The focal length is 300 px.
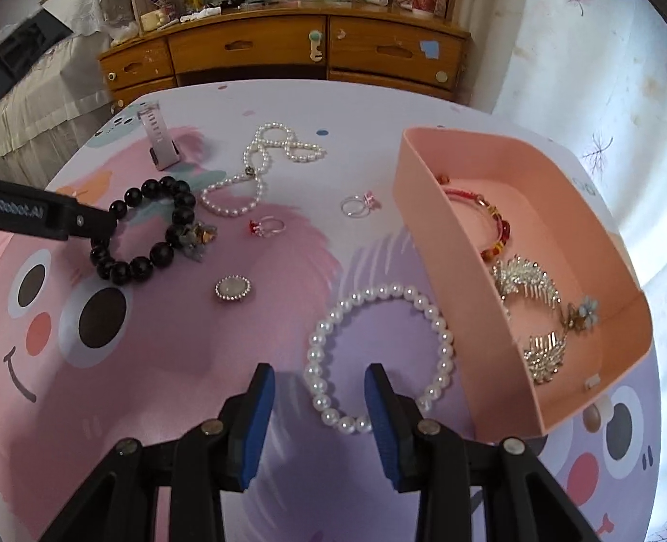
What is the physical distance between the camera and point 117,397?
111mm

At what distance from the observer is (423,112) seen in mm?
276

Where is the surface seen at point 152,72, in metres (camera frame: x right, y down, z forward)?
(-0.578, -0.673, 0.667)

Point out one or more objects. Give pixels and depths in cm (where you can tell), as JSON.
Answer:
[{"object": "red bracelet", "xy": [486, 219]}, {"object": "pink box", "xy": [458, 262], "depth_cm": 12.4}, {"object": "black bead bracelet", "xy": [150, 228]}, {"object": "pearl bracelet", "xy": [381, 353]}]

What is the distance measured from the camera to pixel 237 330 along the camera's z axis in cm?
13.7

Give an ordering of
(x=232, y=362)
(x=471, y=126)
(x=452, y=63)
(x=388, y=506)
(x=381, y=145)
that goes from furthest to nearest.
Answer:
(x=452, y=63) > (x=471, y=126) > (x=381, y=145) > (x=232, y=362) > (x=388, y=506)

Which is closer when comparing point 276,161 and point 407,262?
point 407,262

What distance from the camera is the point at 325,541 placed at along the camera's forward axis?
0.084m

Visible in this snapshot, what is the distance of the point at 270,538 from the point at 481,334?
4.93 inches

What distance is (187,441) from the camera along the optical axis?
6.1 cm

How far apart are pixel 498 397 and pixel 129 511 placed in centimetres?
12.5

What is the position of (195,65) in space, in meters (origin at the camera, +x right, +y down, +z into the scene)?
(-0.399, -0.635, 0.656)

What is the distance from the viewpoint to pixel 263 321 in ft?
0.460

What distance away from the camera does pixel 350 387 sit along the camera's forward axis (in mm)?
124

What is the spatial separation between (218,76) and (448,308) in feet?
3.011

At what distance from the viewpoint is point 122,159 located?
228mm

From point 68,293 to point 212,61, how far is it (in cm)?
82.6

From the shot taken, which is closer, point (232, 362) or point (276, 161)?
point (232, 362)
